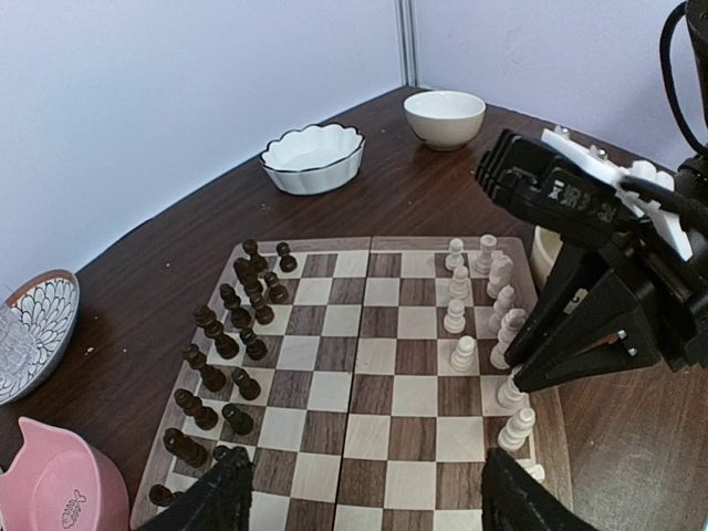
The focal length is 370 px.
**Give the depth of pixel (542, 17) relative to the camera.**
49.6 cm

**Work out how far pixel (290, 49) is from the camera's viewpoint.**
55.2 cm

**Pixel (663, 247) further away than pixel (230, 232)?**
No

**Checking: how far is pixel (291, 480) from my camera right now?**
20.5 cm

